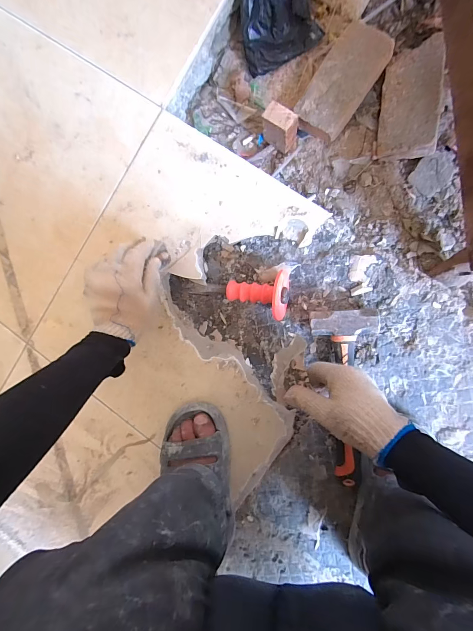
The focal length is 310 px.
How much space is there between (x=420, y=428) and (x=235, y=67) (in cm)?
71.6

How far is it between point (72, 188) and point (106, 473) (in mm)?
532

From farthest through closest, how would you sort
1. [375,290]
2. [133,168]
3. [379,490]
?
[133,168] > [375,290] > [379,490]

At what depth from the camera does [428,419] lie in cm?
49.7

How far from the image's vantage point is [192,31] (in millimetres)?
528

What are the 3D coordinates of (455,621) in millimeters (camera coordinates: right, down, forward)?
(139, 194, 198)

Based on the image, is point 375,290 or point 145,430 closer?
point 375,290

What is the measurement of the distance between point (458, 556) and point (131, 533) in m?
0.253

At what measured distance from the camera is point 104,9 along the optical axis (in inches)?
21.77

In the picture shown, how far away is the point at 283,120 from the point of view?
511 mm

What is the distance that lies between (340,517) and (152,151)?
703 mm

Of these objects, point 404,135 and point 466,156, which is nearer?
point 466,156

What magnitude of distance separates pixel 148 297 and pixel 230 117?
1.327 ft

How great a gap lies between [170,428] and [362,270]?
41.4cm

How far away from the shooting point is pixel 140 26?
0.548 meters

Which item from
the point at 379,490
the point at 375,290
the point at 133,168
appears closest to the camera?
the point at 379,490

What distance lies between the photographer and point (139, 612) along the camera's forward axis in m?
0.194

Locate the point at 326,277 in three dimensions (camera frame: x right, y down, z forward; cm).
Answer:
(14.7, -6.2, 51.2)

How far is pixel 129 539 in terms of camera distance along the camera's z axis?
0.788 ft

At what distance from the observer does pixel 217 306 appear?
0.547 meters

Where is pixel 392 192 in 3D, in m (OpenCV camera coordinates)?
(0.287, -0.226, 0.574)

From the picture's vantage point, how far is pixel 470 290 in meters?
0.561
